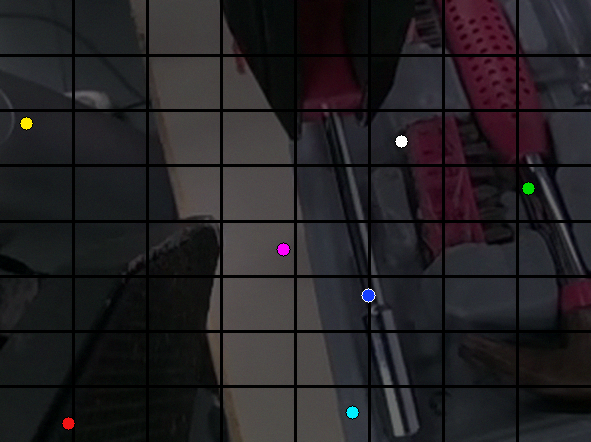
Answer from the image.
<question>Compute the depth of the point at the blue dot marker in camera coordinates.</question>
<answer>230 mm</answer>
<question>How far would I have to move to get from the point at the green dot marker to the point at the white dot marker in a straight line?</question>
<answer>43 mm</answer>
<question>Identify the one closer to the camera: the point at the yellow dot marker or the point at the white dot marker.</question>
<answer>the point at the white dot marker</answer>
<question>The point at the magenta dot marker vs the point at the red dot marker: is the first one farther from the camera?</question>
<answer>yep</answer>
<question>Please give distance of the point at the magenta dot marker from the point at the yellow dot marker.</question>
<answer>204 mm</answer>
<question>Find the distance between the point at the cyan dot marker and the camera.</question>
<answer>215 mm</answer>
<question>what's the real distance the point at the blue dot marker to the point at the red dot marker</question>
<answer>170 mm</answer>
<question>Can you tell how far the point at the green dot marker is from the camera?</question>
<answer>233 mm</answer>
